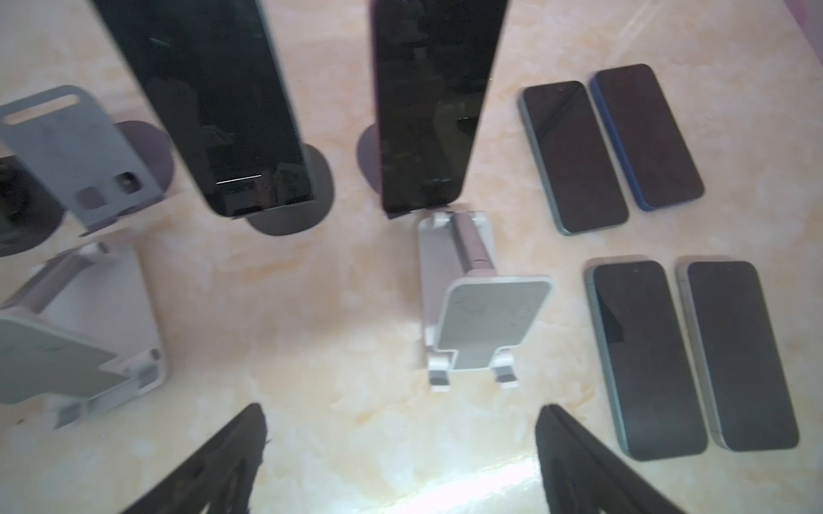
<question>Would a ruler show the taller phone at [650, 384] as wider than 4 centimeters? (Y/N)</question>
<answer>Y</answer>
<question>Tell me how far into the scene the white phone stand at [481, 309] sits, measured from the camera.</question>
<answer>~17.3 centimeters</answer>
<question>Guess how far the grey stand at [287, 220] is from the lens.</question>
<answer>~24.9 centimeters</answer>
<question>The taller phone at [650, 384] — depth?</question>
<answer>~23.5 centimeters</answer>
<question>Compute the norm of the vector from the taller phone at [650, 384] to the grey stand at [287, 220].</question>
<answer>~32.9 centimeters</answer>
